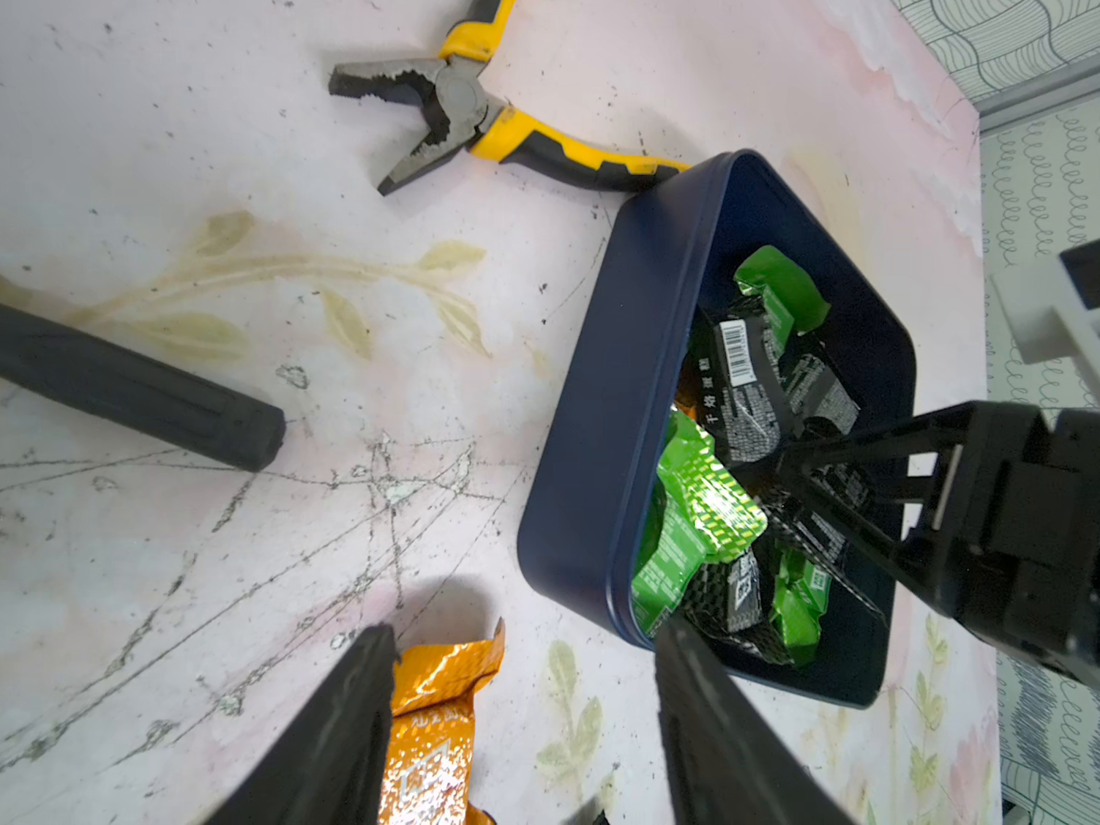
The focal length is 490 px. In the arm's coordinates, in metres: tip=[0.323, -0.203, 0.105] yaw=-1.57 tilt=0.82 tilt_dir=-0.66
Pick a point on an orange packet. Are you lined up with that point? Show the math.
Orange packet: pixel (440, 673)
Going straight down, the gripper lands at: (384, 565)
Error right in the image ≈ 0.013 m
Error up in the image ≈ -0.029 m
Image right, in the arm's axes = (cos(yaw), sin(yaw)) = (cos(-1.57), sin(-1.57)) = (0.001, -1.000)
Image up, in the arm's axes = (-sin(yaw), cos(yaw)) = (1.000, 0.001)
Move = error right × image right + error up × image up = 0.013 × (0.001, -1.000) + (-0.029) × (1.000, 0.001) = (-0.029, -0.013) m
New position = tip + move = (0.323, -0.203) + (-0.029, -0.013) = (0.294, -0.216) m
Distance to move = √((-0.029)² + (-0.013)²) = 0.032 m
Lined up (within 0.02 m)? 0.032 ≥ 0.02, so no
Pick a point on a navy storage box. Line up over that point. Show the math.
Navy storage box: pixel (689, 228)
Going straight down, the gripper lands at: (384, 565)
Error right in the image ≈ 0.095 m
Error up in the image ≈ 0.115 m
Image right, in the arm's axes = (cos(yaw), sin(yaw)) = (cos(-1.57), sin(-1.57)) = (0.001, -1.000)
Image up, in the arm's axes = (-sin(yaw), cos(yaw)) = (1.000, 0.001)
Move = error right × image right + error up × image up = 0.095 × (0.001, -1.000) + 0.115 × (1.000, 0.001) = (0.115, -0.095) m
New position = tip + move = (0.323, -0.203) + (0.115, -0.095) = (0.438, -0.298) m
Distance to move = √(0.115² + (-0.095)²) = 0.149 m
Lined up to begin with (within 0.02 m)? 0.149 ≥ 0.02, so no
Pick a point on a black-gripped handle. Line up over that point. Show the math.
Black-gripped handle: pixel (84, 372)
Going straight down, the gripper lands at: (384, 565)
Error right in the image ≈ -0.081 m
Error up in the image ≈ 0.055 m
Image right, in the arm's axes = (cos(yaw), sin(yaw)) = (cos(-1.57), sin(-1.57)) = (0.001, -1.000)
Image up, in the arm's axes = (-sin(yaw), cos(yaw)) = (1.000, 0.001)
Move = error right × image right + error up × image up = -0.081 × (0.001, -1.000) + 0.055 × (1.000, 0.001) = (0.055, 0.081) m
New position = tip + move = (0.323, -0.203) + (0.055, 0.081) = (0.378, -0.122) m
Distance to move = √(0.055² + 0.081²) = 0.098 m
Lined up to begin with (within 0.02 m)? 0.098 ≥ 0.02, so no
